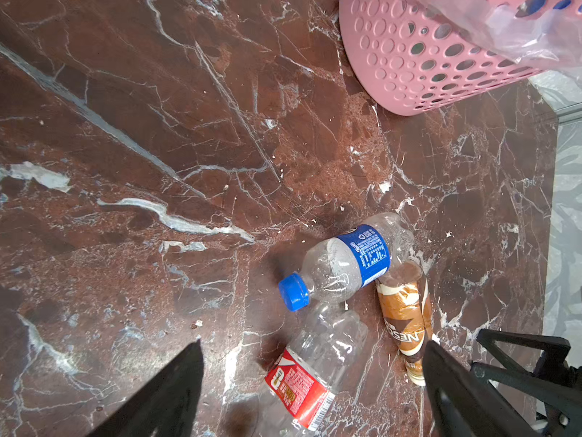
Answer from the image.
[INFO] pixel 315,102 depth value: 28.5 centimeters
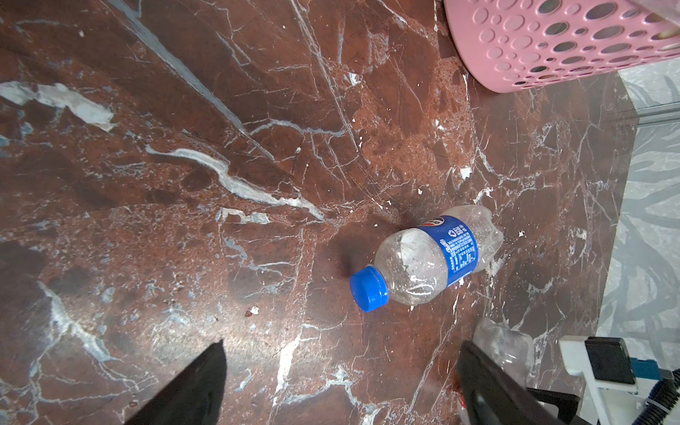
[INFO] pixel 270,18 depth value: 18.6 centimeters
